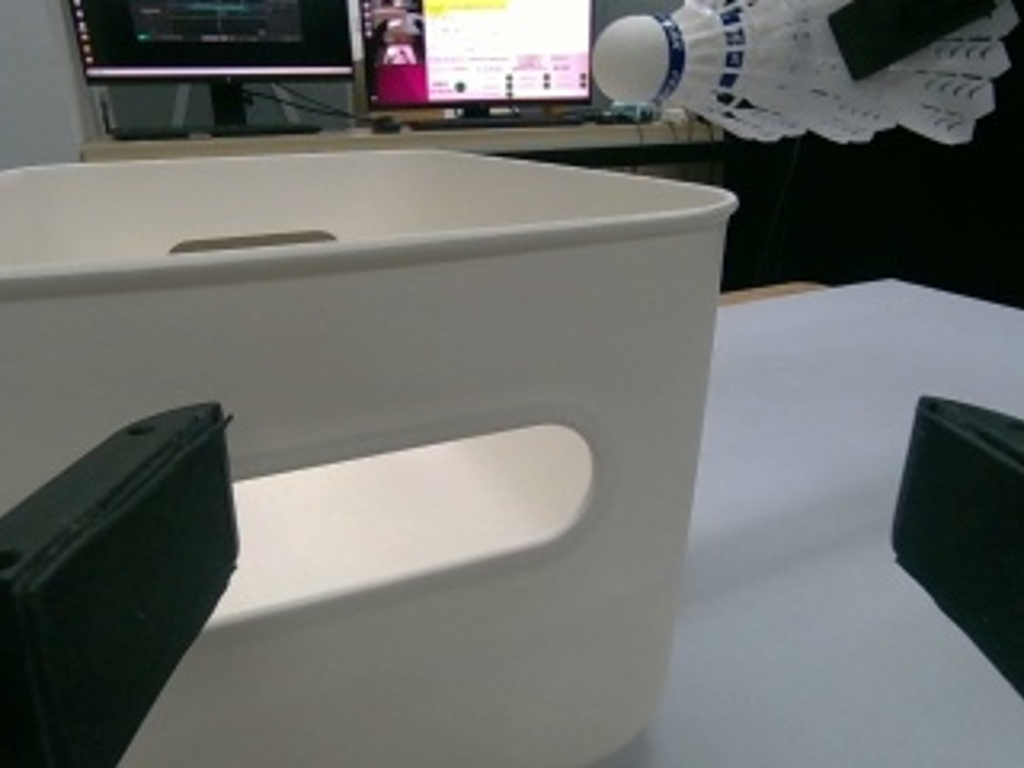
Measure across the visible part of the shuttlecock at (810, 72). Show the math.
Real size ~ 12.8 cm
Endpoints: (596, 72), (1000, 72)
Size in the image = 1000 - 596 = 404 px
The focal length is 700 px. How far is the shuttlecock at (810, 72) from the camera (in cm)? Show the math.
Depth = focal length * real size / size in the image = 700 * 12.8 / 404 = 22.2 cm
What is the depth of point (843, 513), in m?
0.301
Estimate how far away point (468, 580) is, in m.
0.138
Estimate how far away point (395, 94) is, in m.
1.754
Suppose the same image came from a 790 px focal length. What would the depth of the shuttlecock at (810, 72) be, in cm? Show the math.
Depth = focal length * real size / size in the image = 790 * 12.8 / 404 = 25.0 cm
